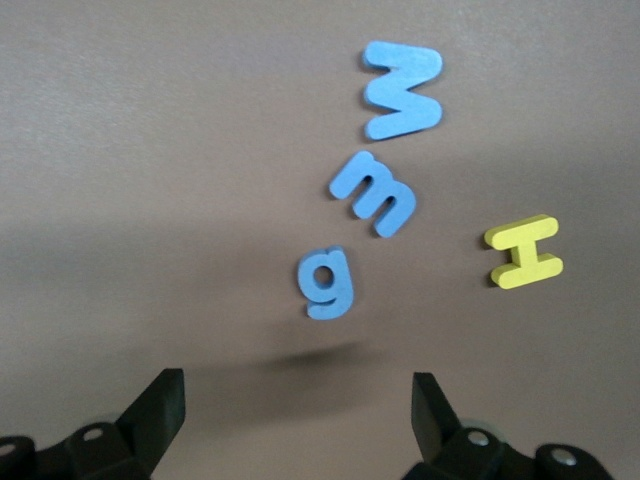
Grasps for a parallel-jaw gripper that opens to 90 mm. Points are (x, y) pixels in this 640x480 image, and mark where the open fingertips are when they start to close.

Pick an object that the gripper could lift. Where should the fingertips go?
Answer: [[279, 293], [372, 270]]

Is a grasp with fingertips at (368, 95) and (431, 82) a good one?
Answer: No

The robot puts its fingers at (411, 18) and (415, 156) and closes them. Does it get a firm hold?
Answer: Yes

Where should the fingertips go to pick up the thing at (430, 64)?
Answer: [[336, 96], [461, 85]]

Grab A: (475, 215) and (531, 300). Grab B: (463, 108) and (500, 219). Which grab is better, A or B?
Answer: A

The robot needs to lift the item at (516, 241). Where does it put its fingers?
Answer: [[490, 193], [549, 302]]

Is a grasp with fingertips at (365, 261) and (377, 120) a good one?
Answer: No

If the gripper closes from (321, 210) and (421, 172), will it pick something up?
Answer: Yes

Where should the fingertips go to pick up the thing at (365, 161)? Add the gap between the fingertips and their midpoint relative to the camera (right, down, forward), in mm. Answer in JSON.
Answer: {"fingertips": [[326, 148], [418, 233]], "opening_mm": 58, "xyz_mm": [23, -24, 176]}

